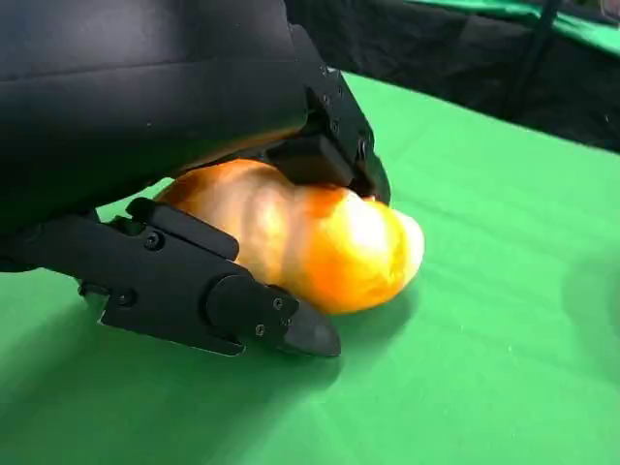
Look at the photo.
Work out which of pixel (550, 75) and pixel (83, 245) is closer to the camera.
pixel (83, 245)

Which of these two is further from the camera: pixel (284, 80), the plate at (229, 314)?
not in view

Any bread in view?
yep

Depth reading at pixel (511, 14) (millimeters)? Just the number.
724

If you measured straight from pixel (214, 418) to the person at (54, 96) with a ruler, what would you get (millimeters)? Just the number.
not in the image

